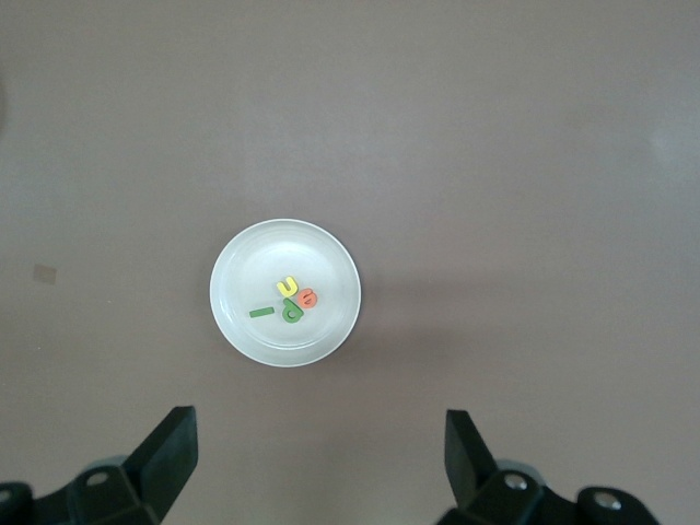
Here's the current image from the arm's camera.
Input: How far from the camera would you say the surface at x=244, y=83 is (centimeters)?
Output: 54.5 centimeters
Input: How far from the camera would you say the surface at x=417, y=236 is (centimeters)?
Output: 57.2 centimeters
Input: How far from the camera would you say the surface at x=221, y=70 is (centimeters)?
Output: 54.3 centimeters
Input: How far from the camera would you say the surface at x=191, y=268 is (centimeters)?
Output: 57.6 centimeters
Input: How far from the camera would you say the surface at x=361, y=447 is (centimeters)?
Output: 60.8 centimeters
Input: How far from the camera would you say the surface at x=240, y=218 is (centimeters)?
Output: 56.8 centimeters
